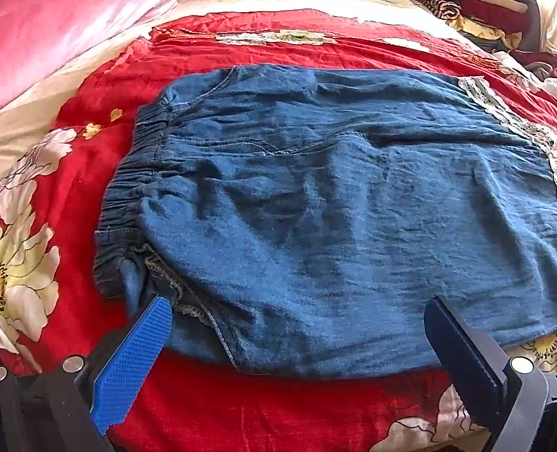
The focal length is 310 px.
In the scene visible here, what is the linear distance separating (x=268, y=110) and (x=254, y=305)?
19.5 centimetres

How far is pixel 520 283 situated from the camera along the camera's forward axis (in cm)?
17.9

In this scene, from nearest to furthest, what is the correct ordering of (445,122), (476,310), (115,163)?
(476,310) → (115,163) → (445,122)

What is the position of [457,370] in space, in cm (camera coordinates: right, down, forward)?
(5.4, 4.6, 7.8)

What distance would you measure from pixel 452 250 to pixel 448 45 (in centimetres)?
60.2

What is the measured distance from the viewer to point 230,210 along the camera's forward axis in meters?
0.205

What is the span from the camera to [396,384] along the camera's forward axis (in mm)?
161

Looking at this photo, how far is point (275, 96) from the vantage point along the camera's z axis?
0.944ft

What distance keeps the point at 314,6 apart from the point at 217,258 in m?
0.914

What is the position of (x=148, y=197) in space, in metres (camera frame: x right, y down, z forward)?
(-0.085, -0.018, 0.191)

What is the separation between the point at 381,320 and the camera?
0.170 metres

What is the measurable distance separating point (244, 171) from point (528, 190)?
29.1cm

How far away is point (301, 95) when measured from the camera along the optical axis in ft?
0.977

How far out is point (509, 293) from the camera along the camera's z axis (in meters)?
0.176

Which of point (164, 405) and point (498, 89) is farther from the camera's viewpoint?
point (498, 89)

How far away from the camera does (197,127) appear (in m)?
0.250

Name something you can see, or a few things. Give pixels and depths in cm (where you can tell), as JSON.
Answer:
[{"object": "red floral bedspread", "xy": [251, 411], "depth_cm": 15.3}, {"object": "blue pants", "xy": [342, 208], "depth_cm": 20.8}, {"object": "pink quilt", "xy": [7, 61]}]

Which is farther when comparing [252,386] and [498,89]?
[498,89]
